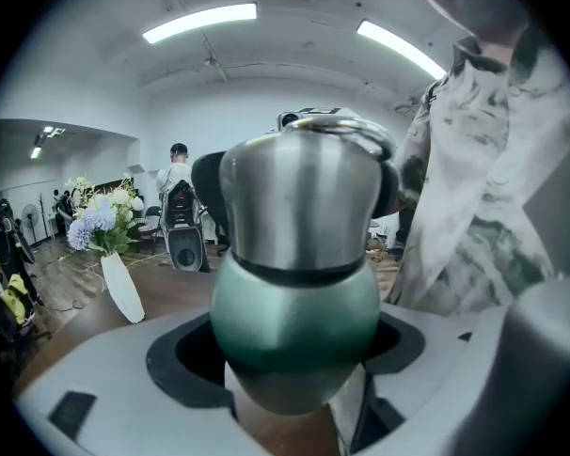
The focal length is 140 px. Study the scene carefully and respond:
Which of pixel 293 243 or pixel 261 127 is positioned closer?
pixel 293 243

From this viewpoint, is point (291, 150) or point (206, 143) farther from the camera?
point (206, 143)

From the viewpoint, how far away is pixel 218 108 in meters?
1.941

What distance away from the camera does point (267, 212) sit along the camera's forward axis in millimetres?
63

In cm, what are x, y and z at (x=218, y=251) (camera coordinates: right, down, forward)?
(-119.8, 42.1, 242.0)

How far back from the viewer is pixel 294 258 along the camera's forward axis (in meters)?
0.064

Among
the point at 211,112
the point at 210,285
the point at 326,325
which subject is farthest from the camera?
the point at 211,112

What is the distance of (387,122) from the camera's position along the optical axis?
215.0 cm

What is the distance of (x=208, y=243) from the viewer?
2.654 metres

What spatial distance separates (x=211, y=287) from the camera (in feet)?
1.575

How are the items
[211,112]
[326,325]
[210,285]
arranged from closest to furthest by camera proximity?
[326,325] → [210,285] → [211,112]

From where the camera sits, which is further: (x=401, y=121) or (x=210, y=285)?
(x=401, y=121)

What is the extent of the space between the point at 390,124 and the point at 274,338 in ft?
12.397

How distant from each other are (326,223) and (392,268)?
3.024 meters

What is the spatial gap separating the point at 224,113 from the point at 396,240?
4496 millimetres

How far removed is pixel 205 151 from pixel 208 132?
35.7 cm

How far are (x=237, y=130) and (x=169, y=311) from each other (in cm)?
264.6

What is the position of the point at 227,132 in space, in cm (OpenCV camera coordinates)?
(-99.4, -164.4, 208.5)

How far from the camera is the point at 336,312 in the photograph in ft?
0.188

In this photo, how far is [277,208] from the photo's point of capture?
62 millimetres

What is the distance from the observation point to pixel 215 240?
2612mm

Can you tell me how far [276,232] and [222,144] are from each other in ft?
9.003

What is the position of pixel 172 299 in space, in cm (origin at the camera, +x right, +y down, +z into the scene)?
(-38.6, 24.2, 38.2)
